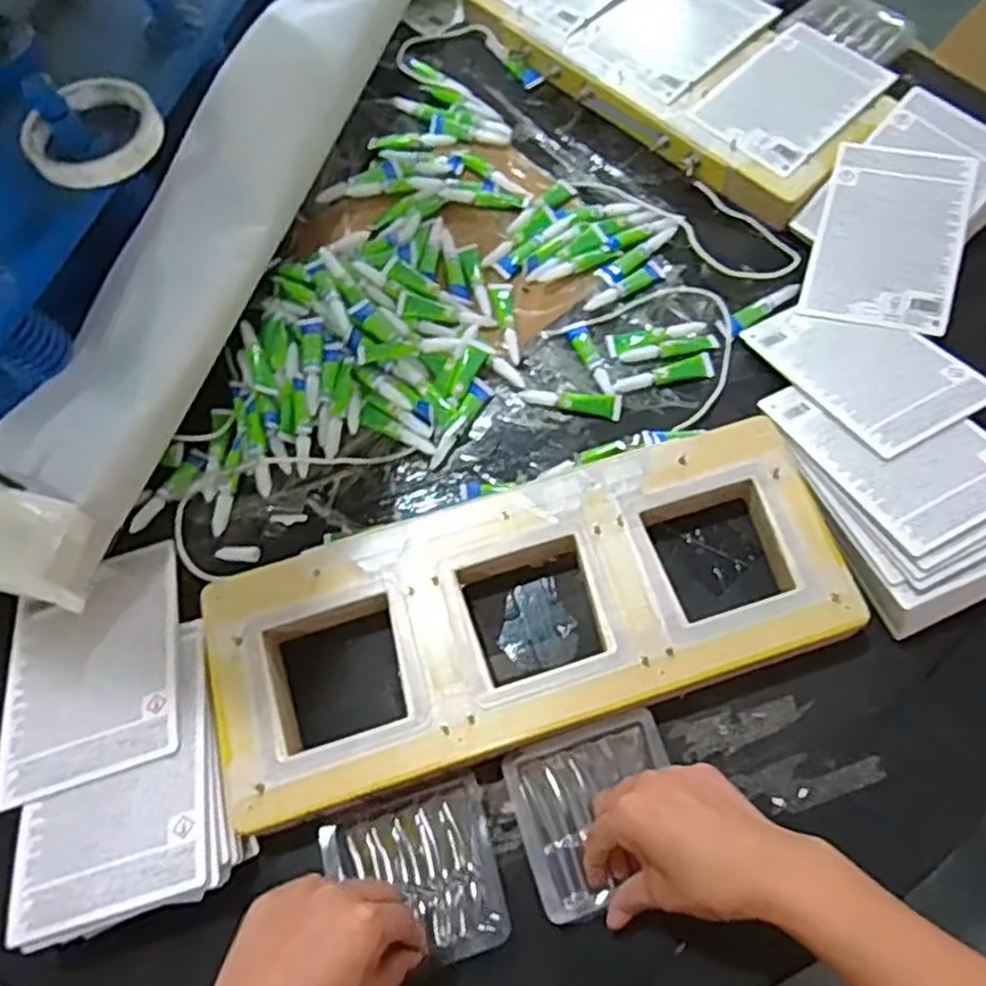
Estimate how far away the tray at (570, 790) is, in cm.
48.4
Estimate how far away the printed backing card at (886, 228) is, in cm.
64.8
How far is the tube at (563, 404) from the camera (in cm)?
61.6
